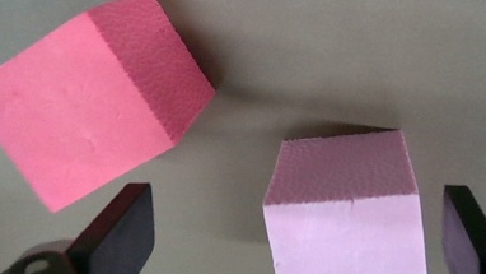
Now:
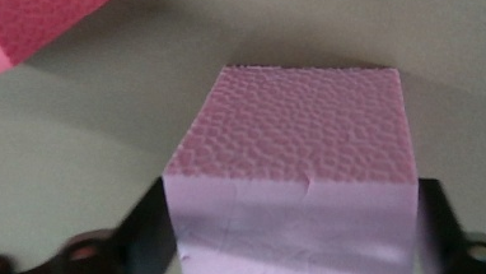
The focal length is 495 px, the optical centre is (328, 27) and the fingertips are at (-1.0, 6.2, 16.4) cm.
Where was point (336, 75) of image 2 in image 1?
[361, 138]
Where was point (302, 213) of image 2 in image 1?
[350, 222]
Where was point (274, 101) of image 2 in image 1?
[321, 157]
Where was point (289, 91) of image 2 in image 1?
[330, 151]
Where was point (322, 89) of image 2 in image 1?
[352, 147]
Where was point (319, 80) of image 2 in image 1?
[350, 142]
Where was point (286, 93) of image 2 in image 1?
[329, 152]
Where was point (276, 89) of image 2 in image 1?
[322, 151]
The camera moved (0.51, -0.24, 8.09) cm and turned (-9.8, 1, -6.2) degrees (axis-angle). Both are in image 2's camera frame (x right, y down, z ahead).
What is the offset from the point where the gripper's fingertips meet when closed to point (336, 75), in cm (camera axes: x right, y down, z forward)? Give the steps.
Match in image 1: (361, 138)
Lens distortion: small
Without the rotation = (361, 138) rotated by (9.8, -1, 6.2) degrees = (344, 54)
Shift in y = 54 - 75 = -21 px
Pixels from centre = 54 - 27 = 27 px
Depth = (focal length * move down - pixels from centre * move ahead) / shift = (495 * (-0.24) - 27 * 8.09) / (-21) = (-118.8 - 218.43) / (-21) = -337.23 / (-21) = 16.1 cm
Right of the camera = (x - centre x) * depth / focal length = (336 - 328) * 16.1 / 495 = 0.3 cm
Down from the camera = (y - centre y) * depth / focal length = (75 - 27) * 16.1 / 495 = 1.6 cm
From the fingertips = (right, down, depth) - fingertips = (0.3, 1.6, 16.1) - (-1.0, 6.2, 16.4) = (1.3, -4.6, -0.3) cm
Between the fingers? no
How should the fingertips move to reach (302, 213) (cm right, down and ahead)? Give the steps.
Match in image 1: (350, 222)
Lens distortion: small
Without the rotation = (350, 222) rotated by (9.8, -1, 6.2) degrees = (325, 130)
Shift in y = 130 - 213 = -83 px
Pixels from centre = 130 - 27 = 103 px
Depth = (focal length * move down - pixels from centre * move ahead) / shift = (495 * (-0.24) - 103 * 8.09) / (-83) = (-118.8 - 833.27) / (-83) = -952.07 / (-83) = 11.5 cm
Right of the camera = (x - centre x) * depth / focal length = (302 - 328) * 11.5 / 495 = -0.6 cm
Down from the camera = (y - centre y) * depth / focal length = (213 - 27) * 11.5 / 495 = 4.3 cm
From the fingertips = (right, down, depth) - fingertips = (-0.6, 4.3, 11.5) - (-1.0, 6.2, 16.4) = (0.4, -1.9, -4.9) cm
Between the fingers? no
